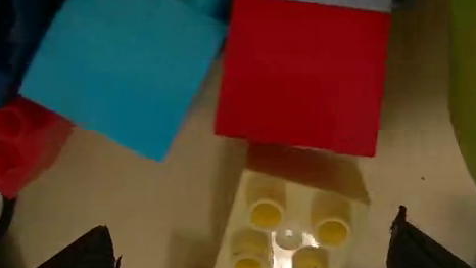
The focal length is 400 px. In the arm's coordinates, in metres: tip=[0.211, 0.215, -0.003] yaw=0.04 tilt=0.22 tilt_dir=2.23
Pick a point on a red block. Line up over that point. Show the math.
Red block: pixel (302, 71)
Spot straight below the gripper: (254, 231)
Error right in the picture ≈ 0.011 m
Error up in the picture ≈ 0.043 m
Picture right, in the arm's axes = (cos(yaw), sin(yaw)) = (cos(0.04), sin(0.04)) = (0.999, 0.040)
Picture up, in the arm's axes = (-sin(yaw), cos(yaw)) = (-0.040, 0.999)
Move = error right × picture right + error up × picture up = 0.011 × (0.999, 0.040) + 0.043 × (-0.040, 0.999) = (0.009, 0.043) m
New position = tip + move = (0.211, 0.215) + (0.009, 0.043) = (0.220, 0.258) m
Distance to move = √(0.009² + 0.043²) = 0.044 m
Lined up to begin with (within 0.02 m)? 0.044 ≥ 0.02, so no
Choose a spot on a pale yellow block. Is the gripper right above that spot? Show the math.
Pale yellow block: pixel (291, 231)
Spot straight below the gripper: (254, 231)
Error right in the picture ≈ 0.009 m
Error up in the picture ≈ -0.002 m
Picture right, in the arm's axes = (cos(yaw), sin(yaw)) = (cos(0.04), sin(0.04)) = (0.999, 0.040)
Picture up, in the arm's axes = (-sin(yaw), cos(yaw)) = (-0.040, 0.999)
Move = error right × picture right + error up × picture up = 0.009 × (0.999, 0.040) + (-0.002) × (-0.040, 0.999) = (0.009, -0.002) m
New position = tip + move = (0.211, 0.215) + (0.009, -0.002) = (0.220, 0.213) m
Distance to move = √(0.009² + (-0.002)²) = 0.009 m
Lined up (within 0.02 m)? 0.009 < 0.02, so yes
